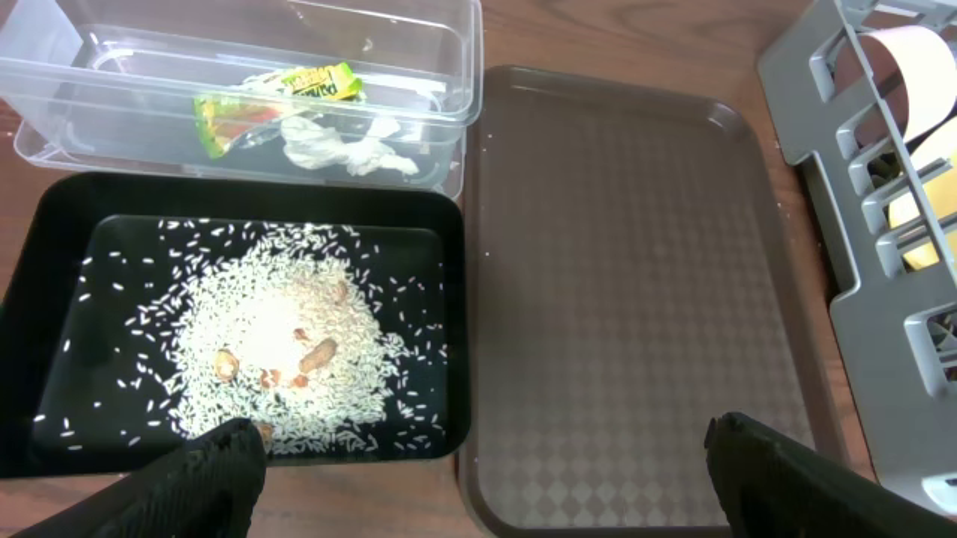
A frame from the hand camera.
Euclidean distance to the black tray at pixel (100, 209) from fingertips (meters): 0.370
